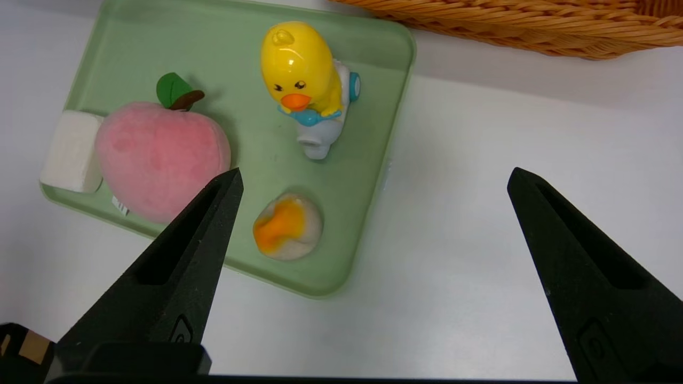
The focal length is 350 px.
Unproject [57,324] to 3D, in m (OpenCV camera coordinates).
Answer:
(-0.313, 0.141, 0.373)

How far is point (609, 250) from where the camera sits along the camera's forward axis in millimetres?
78

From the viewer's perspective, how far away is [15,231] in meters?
0.406

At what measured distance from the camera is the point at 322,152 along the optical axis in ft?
1.048

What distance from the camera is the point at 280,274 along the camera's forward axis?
327 mm

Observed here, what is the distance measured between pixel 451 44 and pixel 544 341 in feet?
0.901

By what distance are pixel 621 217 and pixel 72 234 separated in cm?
54.3

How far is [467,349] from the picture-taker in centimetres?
28.5

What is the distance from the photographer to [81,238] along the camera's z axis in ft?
1.262

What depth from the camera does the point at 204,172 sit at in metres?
0.297

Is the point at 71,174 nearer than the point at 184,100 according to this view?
No

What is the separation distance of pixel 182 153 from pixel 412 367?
26.2cm

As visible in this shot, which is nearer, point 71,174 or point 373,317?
point 373,317

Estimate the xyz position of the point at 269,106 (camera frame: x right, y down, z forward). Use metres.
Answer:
(-0.078, -0.091, 0.359)

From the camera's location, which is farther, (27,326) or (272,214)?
(27,326)

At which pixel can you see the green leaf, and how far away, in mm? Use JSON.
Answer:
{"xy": [173, 89], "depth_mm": 331}

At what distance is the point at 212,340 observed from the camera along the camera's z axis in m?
0.333

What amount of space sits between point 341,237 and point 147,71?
0.304m
